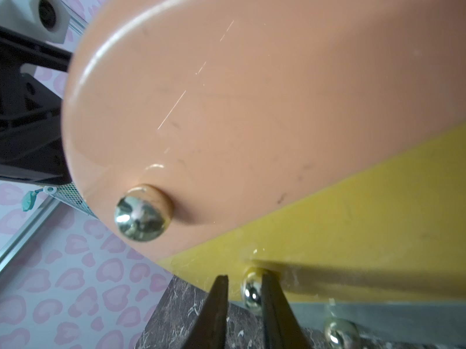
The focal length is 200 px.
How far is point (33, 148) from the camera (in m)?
0.12
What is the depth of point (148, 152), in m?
0.06
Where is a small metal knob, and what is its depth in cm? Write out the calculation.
Pixel: (139, 198)
Edges: (123, 196), (163, 231)
Apparent span = √((163 − 123)² + (231 − 196)²) = 53 px
True span ≈ 1.9 cm
Distance from the camera = focal length × true span / apparent span = 200 × 1.9 / 53 = 7.2 cm
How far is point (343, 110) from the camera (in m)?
0.04
